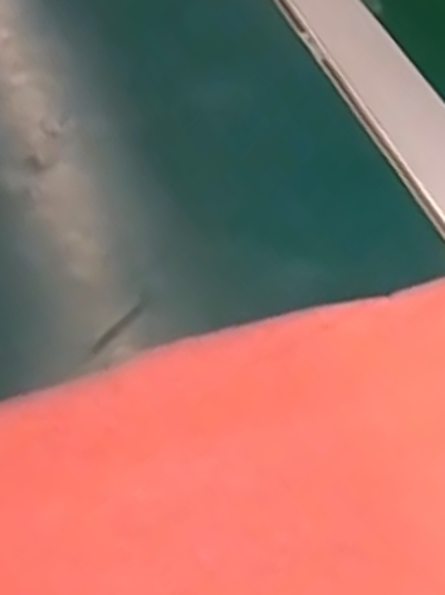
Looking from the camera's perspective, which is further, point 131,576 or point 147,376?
point 147,376

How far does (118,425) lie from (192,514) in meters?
0.043

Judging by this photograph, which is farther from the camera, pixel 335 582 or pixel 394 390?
pixel 394 390

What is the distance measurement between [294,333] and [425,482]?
0.069 m

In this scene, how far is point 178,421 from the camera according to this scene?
34.9 centimetres

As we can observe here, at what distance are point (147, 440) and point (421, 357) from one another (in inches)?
4.12

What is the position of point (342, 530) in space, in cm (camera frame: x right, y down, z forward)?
(3.7, 7.3, 32.9)

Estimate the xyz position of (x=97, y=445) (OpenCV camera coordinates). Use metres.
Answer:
(-0.043, 0.050, 0.343)

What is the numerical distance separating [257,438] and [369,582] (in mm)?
58

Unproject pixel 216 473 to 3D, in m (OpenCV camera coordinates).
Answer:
(-0.002, 0.057, 0.336)

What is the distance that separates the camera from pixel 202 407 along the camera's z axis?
0.353 metres

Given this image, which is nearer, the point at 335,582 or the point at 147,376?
the point at 335,582

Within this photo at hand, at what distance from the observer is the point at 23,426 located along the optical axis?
34.5cm

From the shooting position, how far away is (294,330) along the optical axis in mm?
376

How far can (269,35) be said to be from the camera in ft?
1.693

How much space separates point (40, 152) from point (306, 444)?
0.647ft

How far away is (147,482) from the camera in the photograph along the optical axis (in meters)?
0.333

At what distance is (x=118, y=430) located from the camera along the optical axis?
0.347 metres

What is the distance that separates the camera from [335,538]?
1.071ft

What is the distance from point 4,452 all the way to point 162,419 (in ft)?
0.180

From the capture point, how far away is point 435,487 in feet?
1.122
